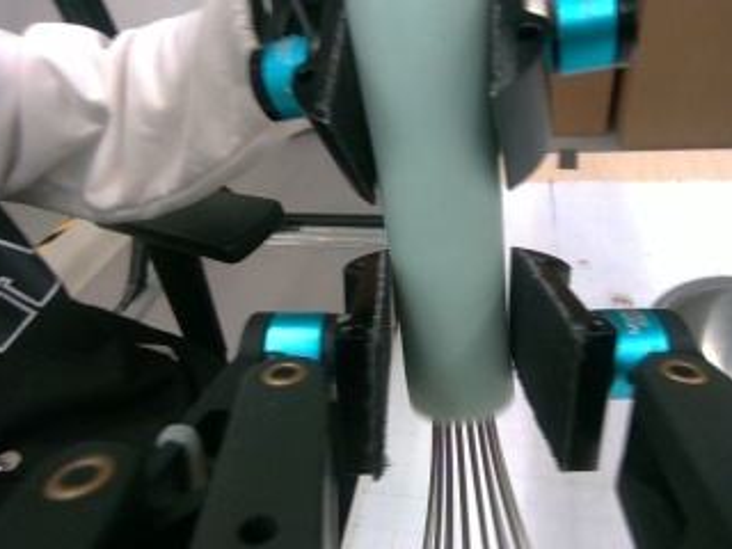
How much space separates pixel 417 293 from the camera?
0.306 feet

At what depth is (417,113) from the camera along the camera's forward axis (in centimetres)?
8.1

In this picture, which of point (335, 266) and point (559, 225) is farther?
point (335, 266)

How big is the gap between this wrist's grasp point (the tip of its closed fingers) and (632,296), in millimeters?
322

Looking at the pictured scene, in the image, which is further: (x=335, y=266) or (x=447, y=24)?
(x=335, y=266)

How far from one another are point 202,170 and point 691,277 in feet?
1.286

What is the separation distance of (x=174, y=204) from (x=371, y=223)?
4.539 ft

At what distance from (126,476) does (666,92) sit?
2219 millimetres

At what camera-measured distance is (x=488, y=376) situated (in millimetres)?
95

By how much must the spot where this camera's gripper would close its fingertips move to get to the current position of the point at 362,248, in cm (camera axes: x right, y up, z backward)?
(-2.5, 9.6, -158.8)

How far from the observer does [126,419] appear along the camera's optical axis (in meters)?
0.452

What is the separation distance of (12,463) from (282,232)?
4.971 ft

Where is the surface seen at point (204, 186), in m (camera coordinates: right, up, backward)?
(-0.128, 0.070, -0.406)

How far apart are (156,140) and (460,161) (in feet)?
1.160

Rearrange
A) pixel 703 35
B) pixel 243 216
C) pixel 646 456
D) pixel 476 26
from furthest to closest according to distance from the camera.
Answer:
pixel 703 35 → pixel 243 216 → pixel 476 26 → pixel 646 456

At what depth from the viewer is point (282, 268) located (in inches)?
67.07

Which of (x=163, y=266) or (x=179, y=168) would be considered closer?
(x=179, y=168)

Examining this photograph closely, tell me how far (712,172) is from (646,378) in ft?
1.827

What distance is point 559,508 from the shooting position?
0.864 feet

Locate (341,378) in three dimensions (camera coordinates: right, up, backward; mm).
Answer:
(-4, -17, -80)

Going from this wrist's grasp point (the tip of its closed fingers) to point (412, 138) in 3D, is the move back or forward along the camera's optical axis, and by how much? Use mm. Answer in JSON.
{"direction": "back", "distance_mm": 28}

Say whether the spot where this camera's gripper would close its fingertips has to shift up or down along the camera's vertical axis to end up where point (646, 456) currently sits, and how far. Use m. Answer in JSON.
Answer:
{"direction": "down", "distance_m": 0.017}

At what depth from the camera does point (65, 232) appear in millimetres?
1722

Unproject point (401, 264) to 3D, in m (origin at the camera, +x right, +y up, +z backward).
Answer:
(0.007, 0.002, -0.095)

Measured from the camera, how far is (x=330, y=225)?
5.999ft

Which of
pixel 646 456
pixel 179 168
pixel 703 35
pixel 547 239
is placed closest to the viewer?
pixel 646 456

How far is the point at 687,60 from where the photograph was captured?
1708 millimetres
